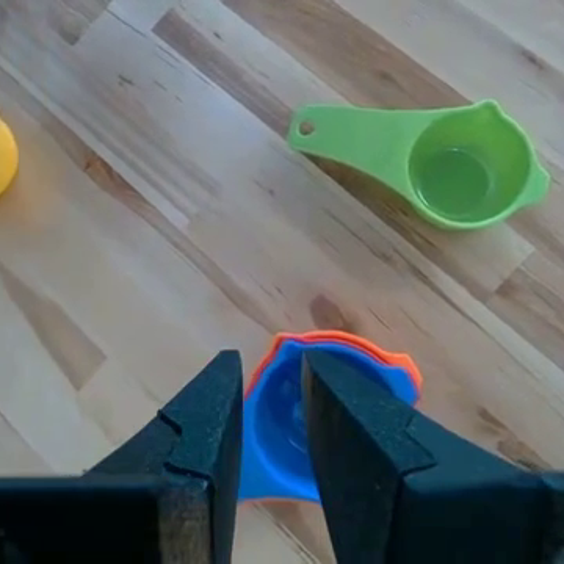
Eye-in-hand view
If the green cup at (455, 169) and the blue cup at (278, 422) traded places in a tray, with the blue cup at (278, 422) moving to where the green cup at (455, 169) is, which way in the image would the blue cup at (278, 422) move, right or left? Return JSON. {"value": "right"}
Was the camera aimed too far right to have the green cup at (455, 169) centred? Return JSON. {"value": "no"}
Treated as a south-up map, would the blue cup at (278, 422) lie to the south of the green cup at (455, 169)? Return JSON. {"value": "no"}
